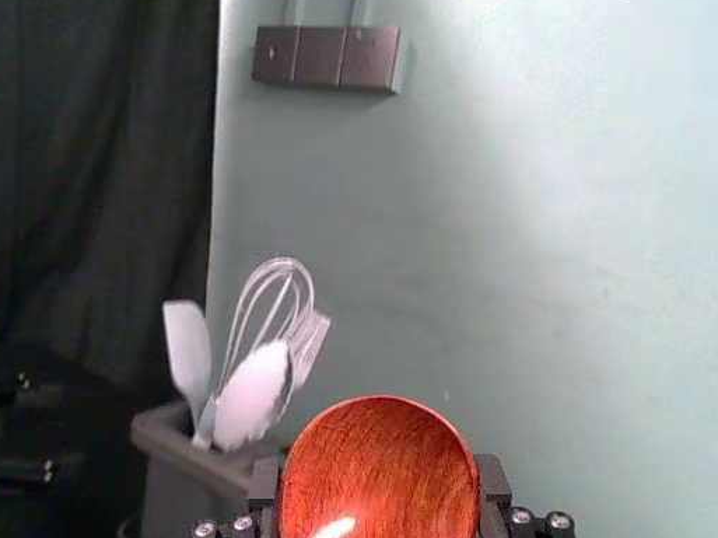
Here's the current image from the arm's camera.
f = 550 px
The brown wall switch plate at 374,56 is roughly 9.3 cm across.
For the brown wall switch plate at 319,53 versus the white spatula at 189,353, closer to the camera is the white spatula.
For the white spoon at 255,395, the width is 3.8 cm.
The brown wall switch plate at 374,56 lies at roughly 81.2 cm from the camera.
